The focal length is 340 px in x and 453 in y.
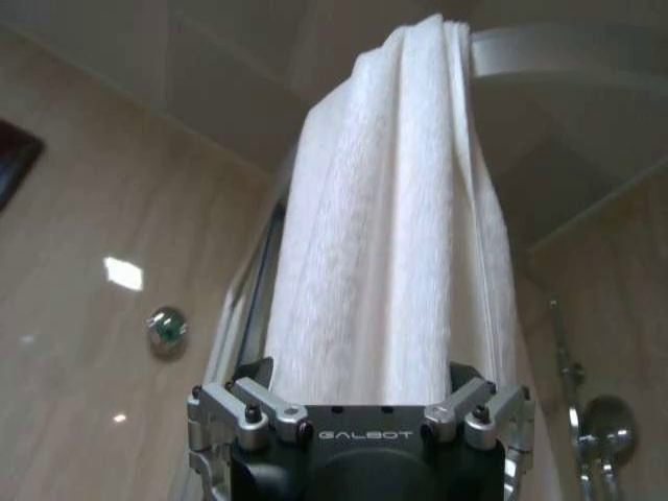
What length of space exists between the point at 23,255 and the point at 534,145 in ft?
4.148

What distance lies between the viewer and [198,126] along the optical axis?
3.369ft

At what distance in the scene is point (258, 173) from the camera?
1096 mm

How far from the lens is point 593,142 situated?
876mm

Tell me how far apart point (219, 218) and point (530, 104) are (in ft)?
2.831

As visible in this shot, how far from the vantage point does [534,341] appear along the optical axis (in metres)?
1.041

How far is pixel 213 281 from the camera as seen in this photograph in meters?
0.928

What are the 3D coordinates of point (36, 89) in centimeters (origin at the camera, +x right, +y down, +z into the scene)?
(-80.2, -32.9, 88.6)

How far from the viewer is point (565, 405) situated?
0.917m

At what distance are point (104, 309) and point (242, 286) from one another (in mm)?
318

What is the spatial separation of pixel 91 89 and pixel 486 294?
44.85 inches

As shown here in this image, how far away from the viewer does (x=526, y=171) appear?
3.153 ft

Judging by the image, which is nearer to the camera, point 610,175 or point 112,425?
point 112,425

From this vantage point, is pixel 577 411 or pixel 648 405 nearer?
pixel 648 405

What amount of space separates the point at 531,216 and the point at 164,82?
44.52 inches

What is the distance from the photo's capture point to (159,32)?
86.2 centimetres

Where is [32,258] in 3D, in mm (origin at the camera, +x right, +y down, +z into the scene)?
(-700, 4, 764)

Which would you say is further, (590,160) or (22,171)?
(590,160)

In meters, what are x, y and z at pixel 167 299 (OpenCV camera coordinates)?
(-0.442, 0.082, 0.862)

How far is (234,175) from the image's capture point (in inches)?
41.93

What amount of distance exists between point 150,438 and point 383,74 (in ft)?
2.495
